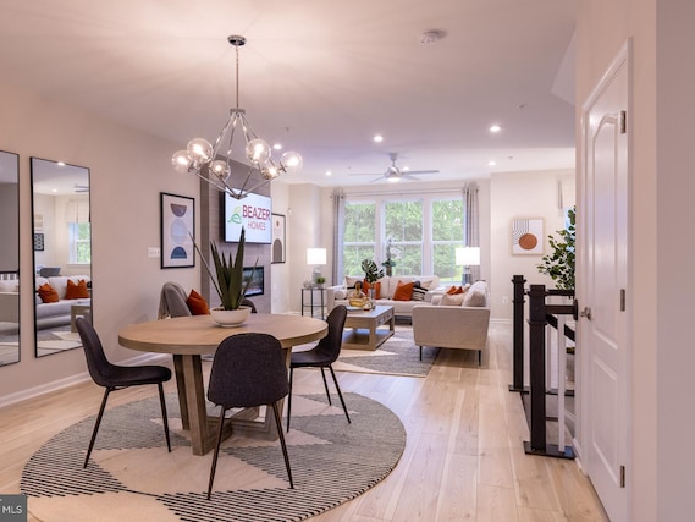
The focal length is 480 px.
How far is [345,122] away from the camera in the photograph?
16.5 ft

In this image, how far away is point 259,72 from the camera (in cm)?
363

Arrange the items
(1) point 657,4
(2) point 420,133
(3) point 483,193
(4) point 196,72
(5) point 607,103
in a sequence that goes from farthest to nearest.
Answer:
(3) point 483,193 → (2) point 420,133 → (4) point 196,72 → (5) point 607,103 → (1) point 657,4

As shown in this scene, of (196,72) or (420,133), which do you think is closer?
(196,72)

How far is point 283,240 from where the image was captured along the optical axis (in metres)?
9.14

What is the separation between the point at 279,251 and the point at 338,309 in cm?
572

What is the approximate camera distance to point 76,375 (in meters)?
4.31

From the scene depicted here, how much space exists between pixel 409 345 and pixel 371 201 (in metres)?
4.09

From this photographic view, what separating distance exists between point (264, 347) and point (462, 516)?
3.88ft

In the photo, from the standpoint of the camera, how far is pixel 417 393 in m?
4.09

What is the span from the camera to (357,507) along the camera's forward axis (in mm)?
2213

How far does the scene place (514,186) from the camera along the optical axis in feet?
27.0

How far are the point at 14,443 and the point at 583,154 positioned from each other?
12.5 ft

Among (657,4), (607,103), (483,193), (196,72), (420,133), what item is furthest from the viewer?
(483,193)

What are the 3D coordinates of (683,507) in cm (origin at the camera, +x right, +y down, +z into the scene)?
(107, 79, 156)

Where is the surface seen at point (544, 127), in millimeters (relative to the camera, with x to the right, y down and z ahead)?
(2173, -1473, 5345)

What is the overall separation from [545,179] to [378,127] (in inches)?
162

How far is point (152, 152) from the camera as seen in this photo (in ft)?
17.3

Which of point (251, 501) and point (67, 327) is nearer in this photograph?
point (251, 501)

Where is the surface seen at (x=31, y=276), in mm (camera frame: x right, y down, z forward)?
(-2607, 131, 3851)

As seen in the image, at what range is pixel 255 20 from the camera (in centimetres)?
283

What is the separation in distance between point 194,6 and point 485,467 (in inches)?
119

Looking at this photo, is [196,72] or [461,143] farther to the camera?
[461,143]
